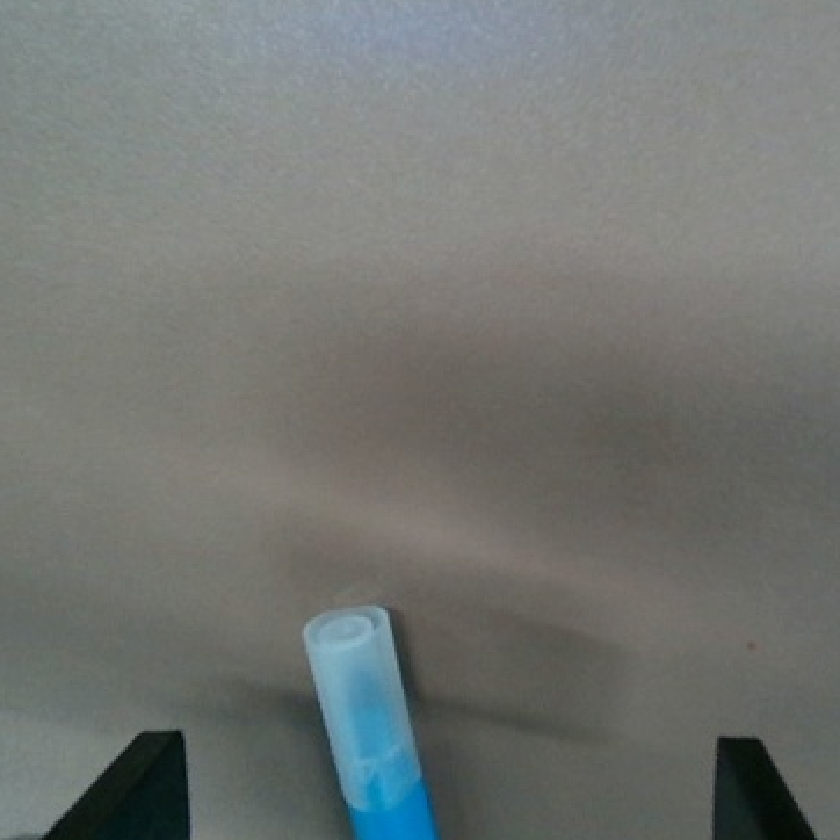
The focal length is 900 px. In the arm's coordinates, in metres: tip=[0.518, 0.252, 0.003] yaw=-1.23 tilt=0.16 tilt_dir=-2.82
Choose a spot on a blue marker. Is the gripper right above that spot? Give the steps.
Blue marker: at (388, 824)
Spot straight below the gripper: (464, 725)
Offset right in the image ≈ -0.014 m
Offset up in the image ≈ -0.014 m
Image right, in the arm's axes = (cos(yaw), sin(yaw)) = (cos(-1.23), sin(-1.23)) = (0.334, -0.942)
Image up, in the arm's axes = (-sin(yaw), cos(yaw)) = (0.942, 0.334)
Move = offset right × image right + offset up × image up = -0.014 × (0.334, -0.942) + (-0.014) × (0.942, 0.334) = (-0.018, 0.009) m
Goal = tip + move = (0.518, 0.252) + (-0.018, 0.009) = (0.500, 0.261) m
Distance to move = √((-0.018)² + 0.009²) = 0.02012 m
Lined up (within 0.02 m)? 0.02012 ≥ 0.02, so no
